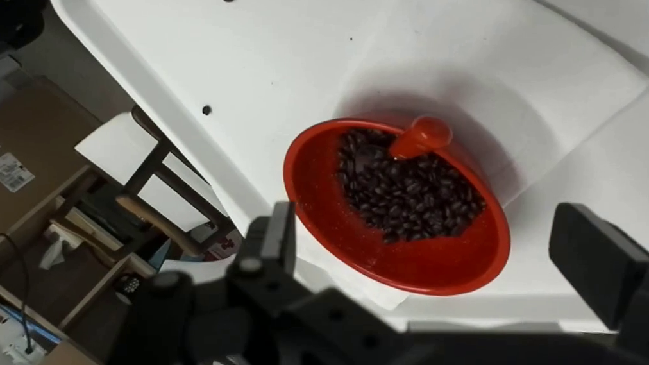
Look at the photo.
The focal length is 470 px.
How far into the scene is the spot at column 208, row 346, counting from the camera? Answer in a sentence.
The depth of the spot at column 208, row 346 is 11.1 centimetres.
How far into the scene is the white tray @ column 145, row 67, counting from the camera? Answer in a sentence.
The depth of the white tray @ column 145, row 67 is 43.1 centimetres.
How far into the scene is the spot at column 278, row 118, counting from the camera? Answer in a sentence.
The depth of the spot at column 278, row 118 is 39.7 centimetres.
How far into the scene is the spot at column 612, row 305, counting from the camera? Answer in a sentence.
The depth of the spot at column 612, row 305 is 12.9 centimetres.
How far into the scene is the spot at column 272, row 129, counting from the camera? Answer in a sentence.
The depth of the spot at column 272, row 129 is 41.0 centimetres.
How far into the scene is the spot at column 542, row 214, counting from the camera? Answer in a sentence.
The depth of the spot at column 542, row 214 is 32.9 centimetres.
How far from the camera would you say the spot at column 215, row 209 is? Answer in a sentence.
The distance from the camera to the spot at column 215, row 209 is 111.0 centimetres.
